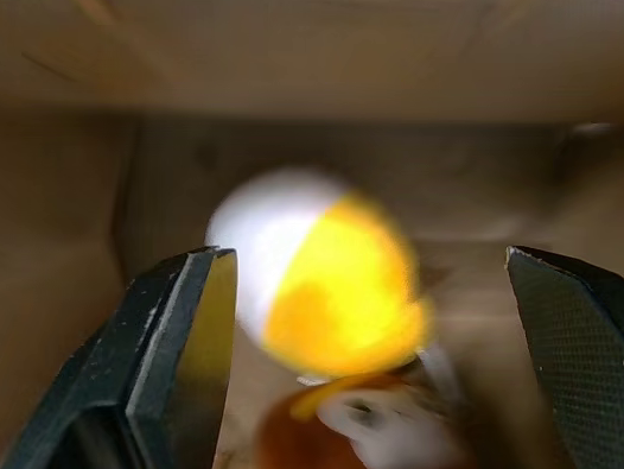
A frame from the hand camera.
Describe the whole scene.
The camera looks into a dim, brown space that resembles a box, with a dark gripper finger on each side. Between the fingers is a rounded object that is white on the left and bright yellow on the right. Below it is part of another item coloured reddish brown, yellow and white.
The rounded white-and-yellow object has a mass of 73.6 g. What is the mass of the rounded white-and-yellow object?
73.6 g
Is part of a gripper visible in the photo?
Yes, dark gripper fingers can be seen at the sides.
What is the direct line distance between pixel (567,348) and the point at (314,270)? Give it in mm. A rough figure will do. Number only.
87
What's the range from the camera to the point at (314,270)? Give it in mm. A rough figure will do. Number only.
155
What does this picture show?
It shows a blurry close view of a rounded white-and-yellow object and a brown, white and yellow item in a brown container, with dark gripper fingers on either side.
